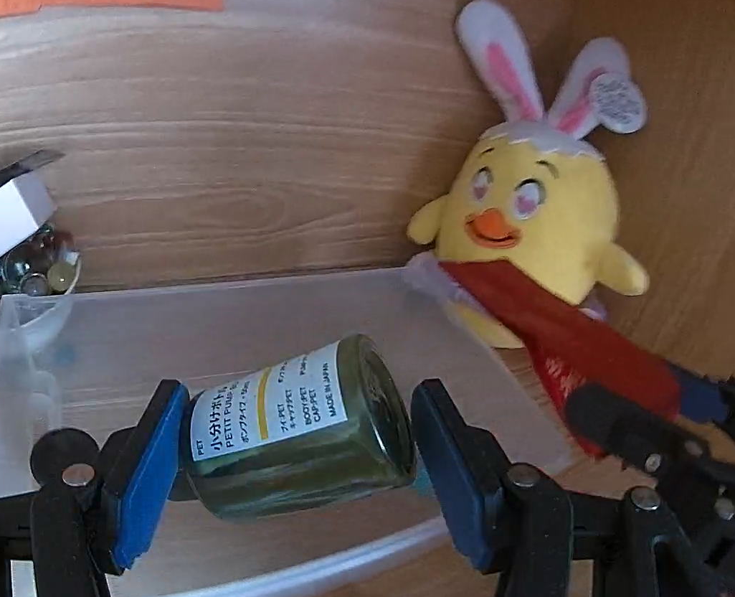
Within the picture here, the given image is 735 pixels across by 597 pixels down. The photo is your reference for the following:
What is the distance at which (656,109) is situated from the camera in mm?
286

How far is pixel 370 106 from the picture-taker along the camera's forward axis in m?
0.320

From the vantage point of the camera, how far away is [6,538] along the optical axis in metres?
0.052

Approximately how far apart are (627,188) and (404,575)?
0.339 meters

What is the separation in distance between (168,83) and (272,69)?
0.072m

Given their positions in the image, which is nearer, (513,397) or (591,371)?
(591,371)

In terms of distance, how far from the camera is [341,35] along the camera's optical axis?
0.272 metres

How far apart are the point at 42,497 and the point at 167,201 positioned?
0.889 ft

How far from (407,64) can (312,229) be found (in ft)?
0.522

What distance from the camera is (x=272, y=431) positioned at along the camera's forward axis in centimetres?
9.7

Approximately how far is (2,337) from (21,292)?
6.1 centimetres

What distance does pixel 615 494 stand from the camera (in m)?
0.269

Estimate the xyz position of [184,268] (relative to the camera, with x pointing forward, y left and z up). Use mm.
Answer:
(330, 145, 23)

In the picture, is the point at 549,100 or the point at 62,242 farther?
the point at 549,100

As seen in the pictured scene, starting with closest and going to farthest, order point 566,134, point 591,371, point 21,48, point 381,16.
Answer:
point 591,371
point 21,48
point 381,16
point 566,134

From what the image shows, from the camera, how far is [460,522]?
8.2cm

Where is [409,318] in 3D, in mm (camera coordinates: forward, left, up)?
(306, -29, -14)

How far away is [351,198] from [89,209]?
211 mm

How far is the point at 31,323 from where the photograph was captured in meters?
0.182

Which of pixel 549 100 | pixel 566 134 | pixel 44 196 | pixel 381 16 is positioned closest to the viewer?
pixel 44 196

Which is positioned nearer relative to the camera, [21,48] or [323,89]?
[21,48]

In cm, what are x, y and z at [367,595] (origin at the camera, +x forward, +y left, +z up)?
(18.6, -0.6, -15.0)

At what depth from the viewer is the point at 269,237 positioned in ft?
1.157
